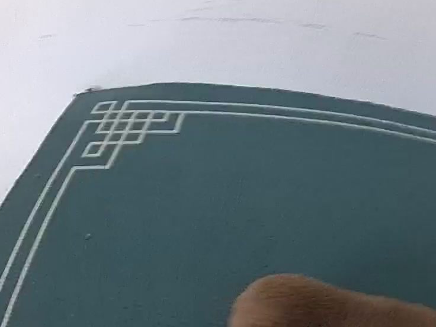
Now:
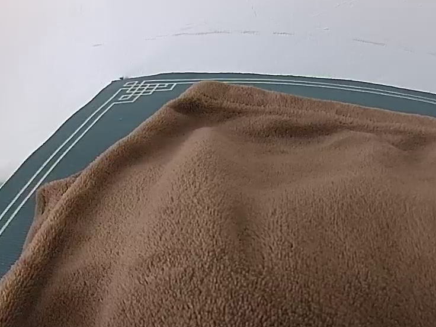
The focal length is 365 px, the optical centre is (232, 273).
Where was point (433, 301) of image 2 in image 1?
out of view
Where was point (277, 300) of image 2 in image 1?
out of view
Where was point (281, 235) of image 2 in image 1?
out of view
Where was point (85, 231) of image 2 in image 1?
out of view
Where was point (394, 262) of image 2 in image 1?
out of view
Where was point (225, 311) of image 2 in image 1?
out of view
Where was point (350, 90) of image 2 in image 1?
out of view
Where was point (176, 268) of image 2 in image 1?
out of view
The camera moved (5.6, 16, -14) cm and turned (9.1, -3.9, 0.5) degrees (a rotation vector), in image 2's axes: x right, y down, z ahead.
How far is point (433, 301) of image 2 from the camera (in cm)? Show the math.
In image 1: out of view, so can't triangulate
Depth ≈ 11.1 cm
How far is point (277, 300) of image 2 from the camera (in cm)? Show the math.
In image 1: out of view, so can't triangulate
Depth ≈ 10.6 cm
